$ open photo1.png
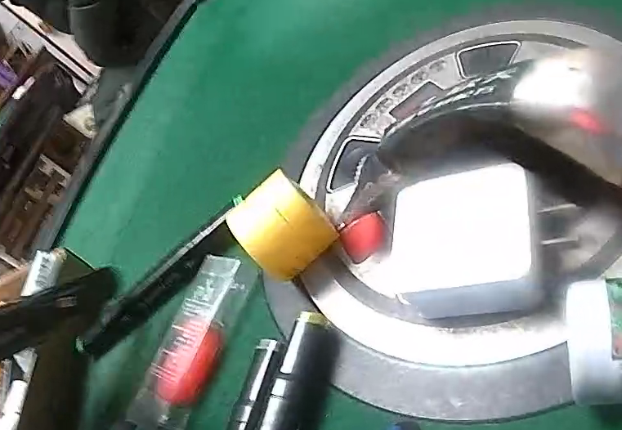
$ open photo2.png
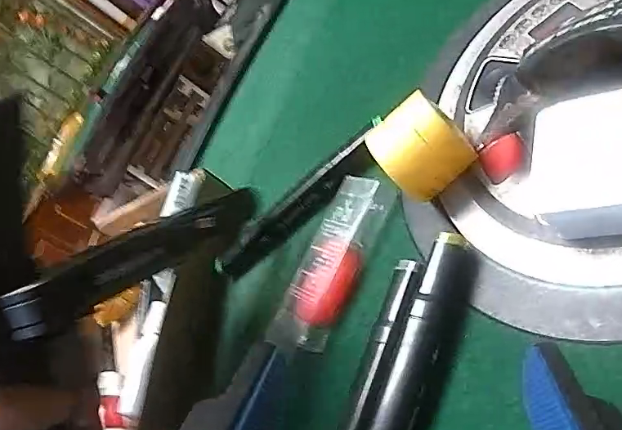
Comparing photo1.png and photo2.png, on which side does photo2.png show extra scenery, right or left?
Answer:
Left
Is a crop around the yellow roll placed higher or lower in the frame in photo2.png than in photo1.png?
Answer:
Higher
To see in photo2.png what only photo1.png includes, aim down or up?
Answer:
Up
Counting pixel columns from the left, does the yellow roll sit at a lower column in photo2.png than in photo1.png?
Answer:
No
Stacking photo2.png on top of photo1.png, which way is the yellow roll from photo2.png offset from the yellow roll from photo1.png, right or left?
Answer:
Right
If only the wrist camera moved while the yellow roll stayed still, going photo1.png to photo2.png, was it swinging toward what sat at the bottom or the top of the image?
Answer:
The bottom
